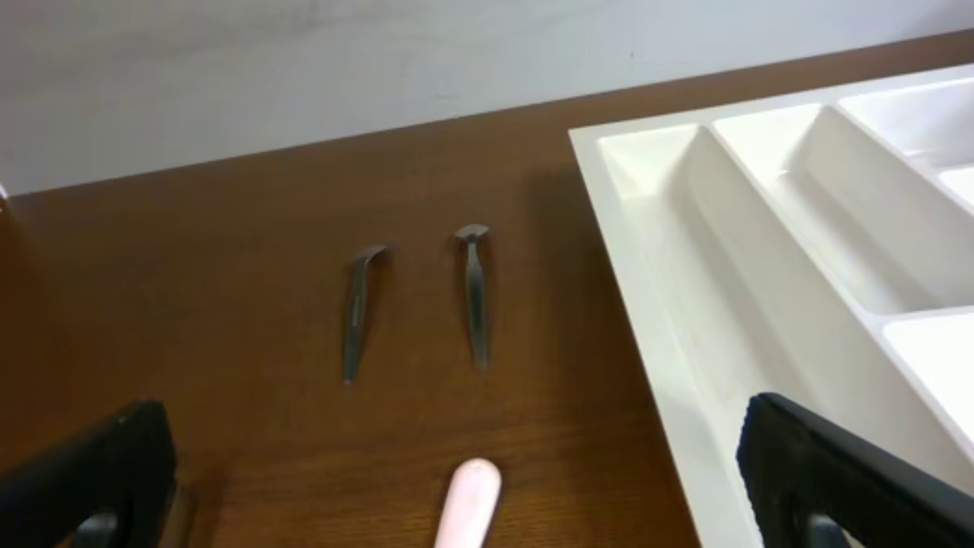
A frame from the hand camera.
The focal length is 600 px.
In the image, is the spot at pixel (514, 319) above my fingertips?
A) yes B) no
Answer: A) yes
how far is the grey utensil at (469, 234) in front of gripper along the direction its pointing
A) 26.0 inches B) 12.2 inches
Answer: B) 12.2 inches
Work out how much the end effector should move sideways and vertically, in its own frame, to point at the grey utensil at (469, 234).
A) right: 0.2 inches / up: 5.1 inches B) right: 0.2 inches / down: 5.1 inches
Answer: B) right: 0.2 inches / down: 5.1 inches
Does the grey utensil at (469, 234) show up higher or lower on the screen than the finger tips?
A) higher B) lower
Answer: A) higher
